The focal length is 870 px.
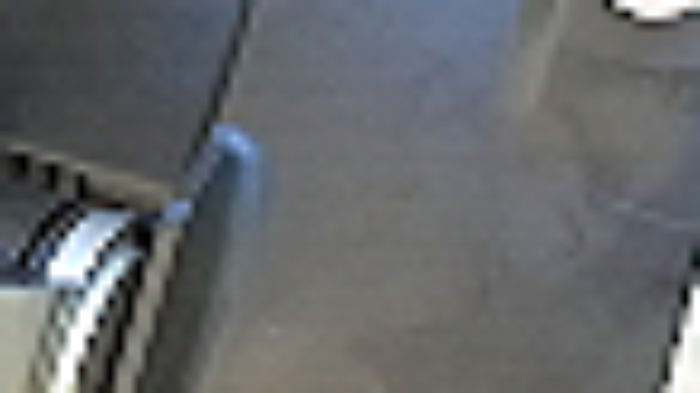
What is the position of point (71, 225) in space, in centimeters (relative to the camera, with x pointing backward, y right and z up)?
(-34.2, -11.3, -1.2)

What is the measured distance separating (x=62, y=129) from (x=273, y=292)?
14.6 centimetres

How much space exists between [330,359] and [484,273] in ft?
0.255

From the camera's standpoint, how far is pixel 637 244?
40.2 cm

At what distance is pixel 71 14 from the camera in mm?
457

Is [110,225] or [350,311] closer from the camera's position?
[110,225]

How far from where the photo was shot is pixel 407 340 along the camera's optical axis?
1.306ft

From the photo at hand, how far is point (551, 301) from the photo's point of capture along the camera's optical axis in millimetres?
401

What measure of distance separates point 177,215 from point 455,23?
6.24 inches

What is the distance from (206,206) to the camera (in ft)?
1.302

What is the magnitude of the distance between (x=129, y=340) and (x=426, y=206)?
0.481ft

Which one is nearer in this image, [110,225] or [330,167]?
[110,225]

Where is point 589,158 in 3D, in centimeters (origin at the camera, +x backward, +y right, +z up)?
(-41.0, 10.3, 1.8)

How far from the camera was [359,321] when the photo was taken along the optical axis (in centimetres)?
39.9

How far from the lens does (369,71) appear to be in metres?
0.418

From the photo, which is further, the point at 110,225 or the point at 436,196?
the point at 436,196

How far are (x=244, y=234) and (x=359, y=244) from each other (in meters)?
0.053

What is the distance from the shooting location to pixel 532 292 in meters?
0.402

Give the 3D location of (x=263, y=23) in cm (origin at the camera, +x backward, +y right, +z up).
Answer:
(-42.8, -4.3, 8.6)

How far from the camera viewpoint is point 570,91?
0.415 m

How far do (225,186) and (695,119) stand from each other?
0.206 metres
